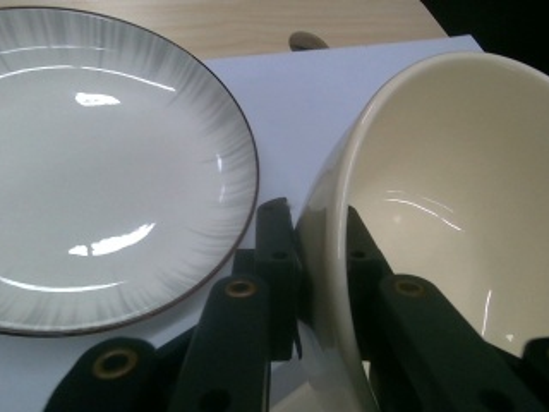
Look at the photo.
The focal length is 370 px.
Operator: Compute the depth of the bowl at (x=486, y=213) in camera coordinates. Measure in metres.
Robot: 0.130 metres
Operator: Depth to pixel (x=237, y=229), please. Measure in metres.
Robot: 0.191 metres
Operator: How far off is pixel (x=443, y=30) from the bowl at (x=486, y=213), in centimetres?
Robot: 43.9 centimetres
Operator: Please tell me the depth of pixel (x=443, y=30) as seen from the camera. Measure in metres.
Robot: 0.477 metres
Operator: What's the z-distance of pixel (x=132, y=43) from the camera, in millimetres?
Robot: 219 millimetres
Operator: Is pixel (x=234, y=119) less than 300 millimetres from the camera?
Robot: yep
